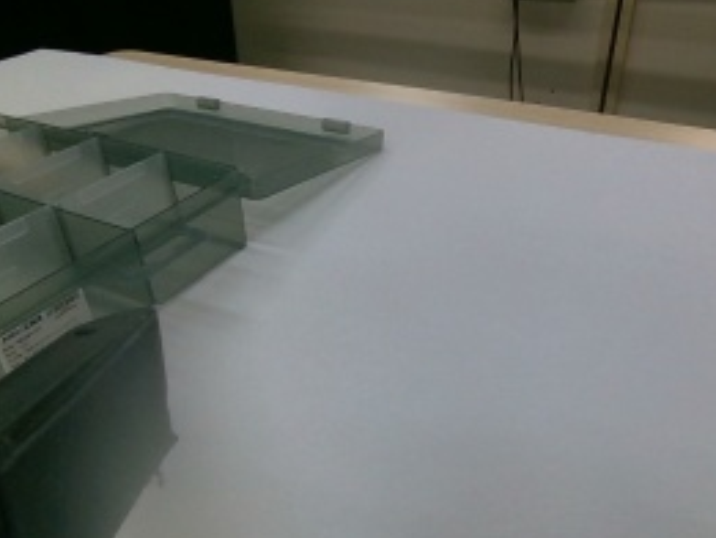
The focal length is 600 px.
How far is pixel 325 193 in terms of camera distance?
0.352 m

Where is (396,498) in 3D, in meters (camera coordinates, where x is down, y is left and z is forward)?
(0.070, -0.012, 0.178)

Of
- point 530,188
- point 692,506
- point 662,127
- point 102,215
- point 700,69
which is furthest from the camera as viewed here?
point 700,69

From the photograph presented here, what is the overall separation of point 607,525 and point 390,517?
0.205 ft

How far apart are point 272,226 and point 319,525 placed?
0.182 metres

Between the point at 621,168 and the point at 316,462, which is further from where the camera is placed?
the point at 621,168

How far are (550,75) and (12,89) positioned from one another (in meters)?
1.270

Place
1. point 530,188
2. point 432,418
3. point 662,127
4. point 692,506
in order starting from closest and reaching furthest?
point 692,506
point 432,418
point 530,188
point 662,127

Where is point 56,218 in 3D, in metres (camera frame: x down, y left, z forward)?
(-0.021, 0.126, 0.260)

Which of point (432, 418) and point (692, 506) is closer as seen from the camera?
point (692, 506)

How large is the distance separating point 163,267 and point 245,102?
275 mm

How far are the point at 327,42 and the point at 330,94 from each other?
1330 millimetres

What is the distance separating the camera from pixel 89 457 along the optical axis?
0.236ft

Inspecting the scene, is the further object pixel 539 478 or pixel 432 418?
pixel 432 418

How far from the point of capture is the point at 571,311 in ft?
0.807

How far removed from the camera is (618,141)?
1.289 ft

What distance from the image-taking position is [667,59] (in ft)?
4.476

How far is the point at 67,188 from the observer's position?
31.9cm

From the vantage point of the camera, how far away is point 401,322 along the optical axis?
9.75 inches

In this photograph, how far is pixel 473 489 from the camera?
0.178 m

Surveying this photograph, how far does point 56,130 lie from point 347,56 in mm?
1488

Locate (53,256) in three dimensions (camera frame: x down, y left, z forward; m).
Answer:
(-0.005, 0.128, 0.260)

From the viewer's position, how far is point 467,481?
0.593ft
